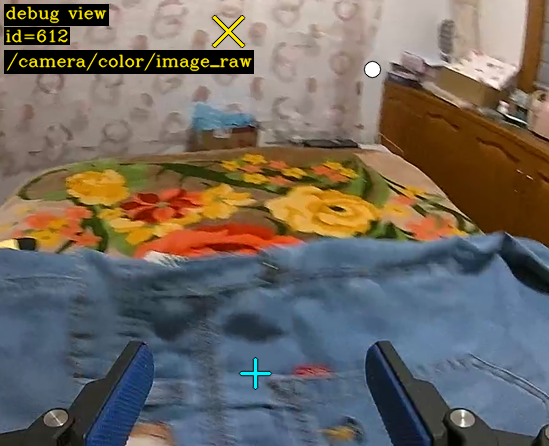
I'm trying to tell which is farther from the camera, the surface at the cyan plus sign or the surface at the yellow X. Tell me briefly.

the surface at the yellow X

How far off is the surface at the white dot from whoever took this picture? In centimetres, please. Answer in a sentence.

The depth is 184 cm.

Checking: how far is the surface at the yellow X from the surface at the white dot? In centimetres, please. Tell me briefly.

About 83 cm apart.

